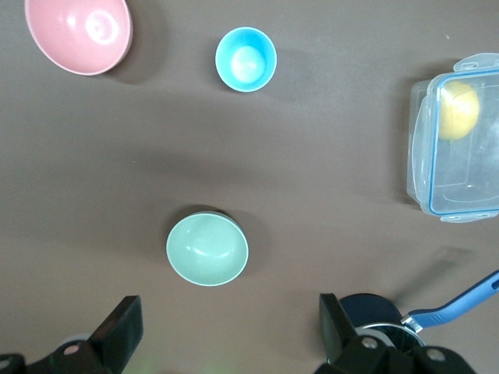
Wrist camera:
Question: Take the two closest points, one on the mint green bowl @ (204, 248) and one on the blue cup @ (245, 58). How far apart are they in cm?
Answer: about 18.9 cm

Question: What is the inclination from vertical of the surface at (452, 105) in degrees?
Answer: about 81°

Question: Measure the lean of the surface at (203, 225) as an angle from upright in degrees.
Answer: about 83°

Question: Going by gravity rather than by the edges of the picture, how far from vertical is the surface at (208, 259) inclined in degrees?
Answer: about 64°

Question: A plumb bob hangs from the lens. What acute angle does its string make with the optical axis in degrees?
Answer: about 18°

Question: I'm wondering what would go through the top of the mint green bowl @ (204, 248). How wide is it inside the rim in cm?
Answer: about 12.8 cm

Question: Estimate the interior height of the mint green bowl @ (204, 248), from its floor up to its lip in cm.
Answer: about 3.9 cm

